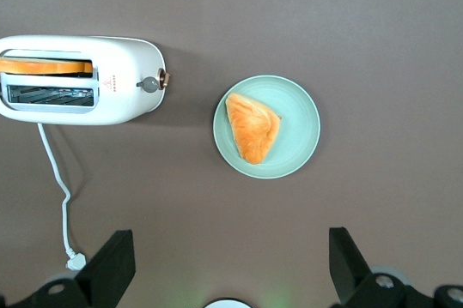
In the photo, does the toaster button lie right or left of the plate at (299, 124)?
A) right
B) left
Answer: B)
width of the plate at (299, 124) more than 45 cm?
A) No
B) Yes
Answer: A)
